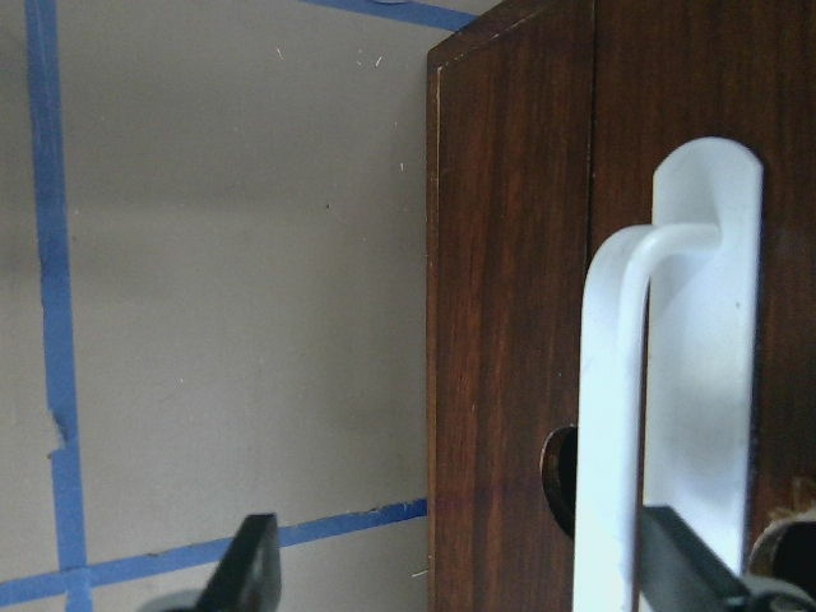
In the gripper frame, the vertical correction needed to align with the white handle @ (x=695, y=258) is 0.072 m up.
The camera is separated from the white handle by 0.148 m.
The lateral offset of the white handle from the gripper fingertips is 0.060 m to the right.
